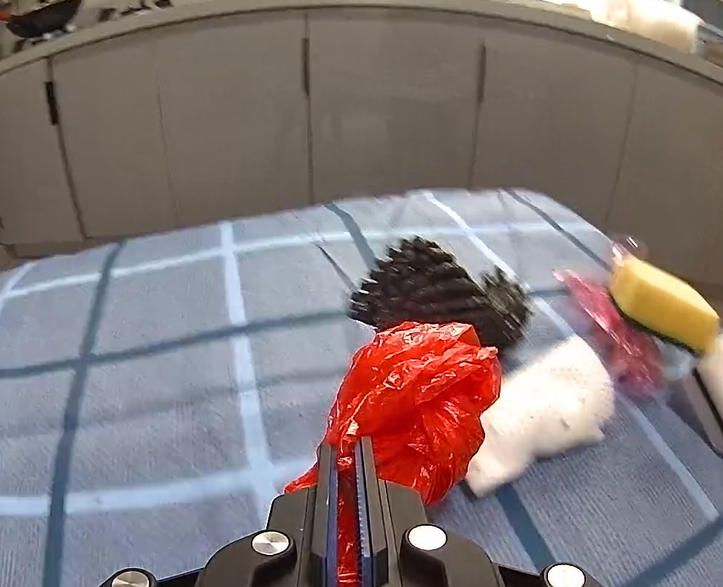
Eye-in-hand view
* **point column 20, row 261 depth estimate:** 140.8 cm
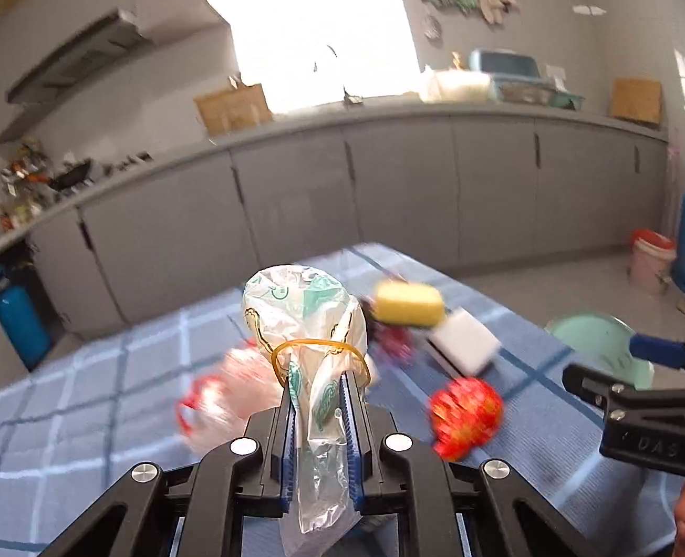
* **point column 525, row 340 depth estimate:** 31.3 cm
